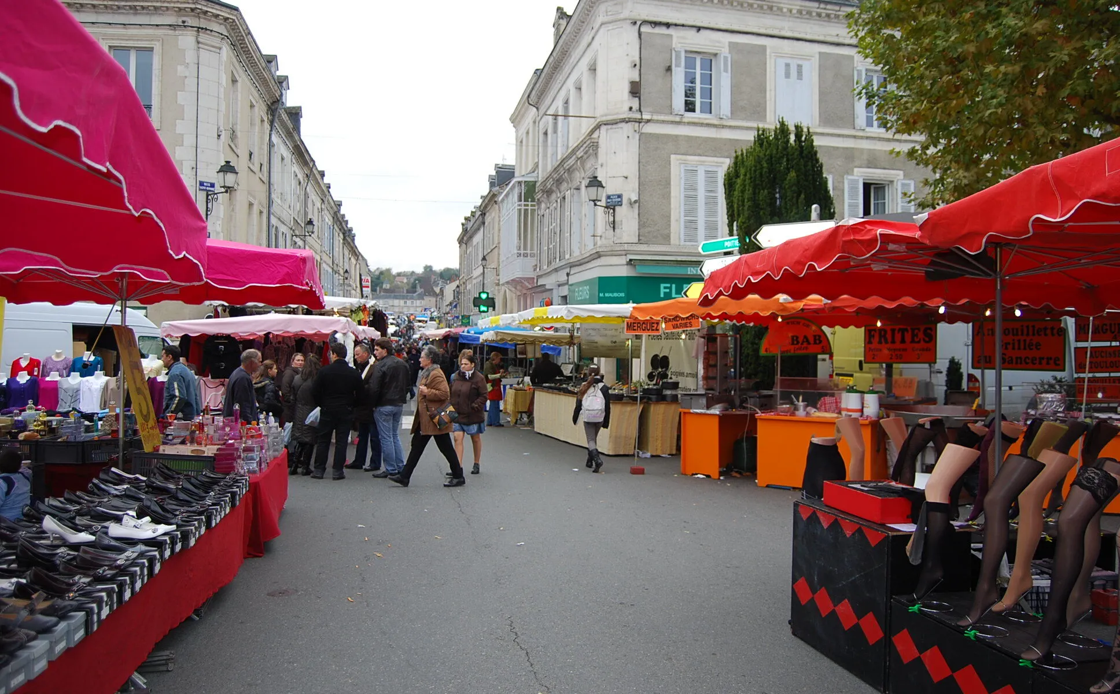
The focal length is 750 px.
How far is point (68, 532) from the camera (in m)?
3.713
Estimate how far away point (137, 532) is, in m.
3.873
